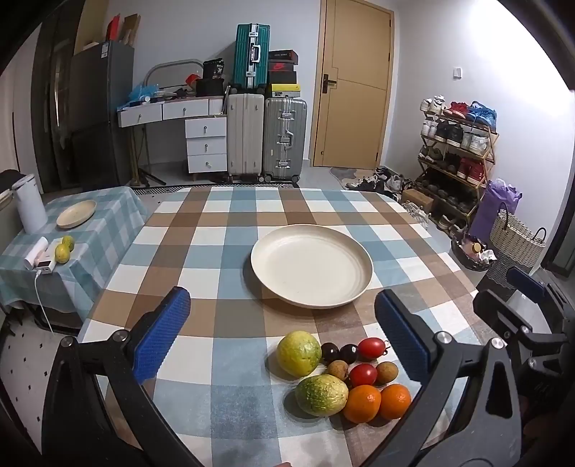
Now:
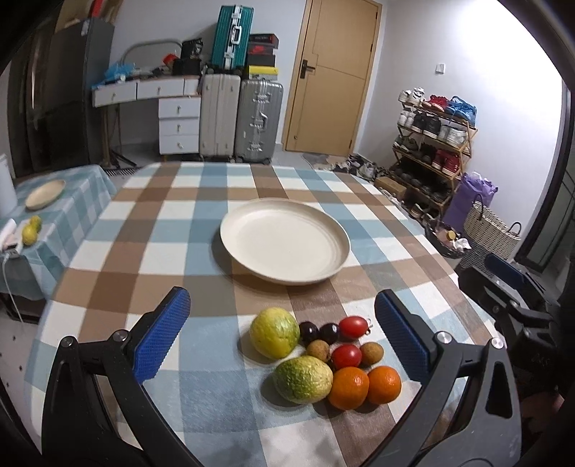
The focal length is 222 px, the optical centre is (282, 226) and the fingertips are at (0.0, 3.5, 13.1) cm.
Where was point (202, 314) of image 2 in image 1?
[233, 335]
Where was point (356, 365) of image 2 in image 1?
[371, 383]
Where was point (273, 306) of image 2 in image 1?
[299, 329]
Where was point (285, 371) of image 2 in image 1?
[305, 387]
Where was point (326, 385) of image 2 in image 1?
[341, 401]
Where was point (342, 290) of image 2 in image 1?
[364, 312]
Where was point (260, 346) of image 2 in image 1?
[285, 365]
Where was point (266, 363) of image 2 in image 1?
[290, 380]
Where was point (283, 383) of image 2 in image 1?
[303, 398]
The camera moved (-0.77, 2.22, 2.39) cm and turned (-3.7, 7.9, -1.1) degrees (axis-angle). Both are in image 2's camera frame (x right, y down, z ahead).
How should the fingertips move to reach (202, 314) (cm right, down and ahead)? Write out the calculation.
In image 1: (233, 335)
Lens distortion: too large to triangulate
Depth by eye ≈ 25.2 cm
Right of the camera ≈ -10.1 cm
Down from the camera ≈ 11.1 cm
From the fingertips = (right, down, depth) − fingertips = (-10.1, 11.1, 25.2) − (0.0, 3.5, 13.1) = (-10.1, 7.6, 12.1) cm
Between the fingers? no
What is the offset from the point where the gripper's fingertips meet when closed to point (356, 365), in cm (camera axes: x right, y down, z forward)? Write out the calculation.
In image 1: (371, 383)
Lens distortion: too large to triangulate
Depth by eye ≈ 20.2 cm
Right of the camera ≈ 8.3 cm
Down from the camera ≈ 15.5 cm
From the fingertips = (right, down, depth) − fingertips = (8.3, 15.5, 20.2) − (0.0, 3.5, 13.1) = (8.3, 12.0, 7.1) cm
Between the fingers? no
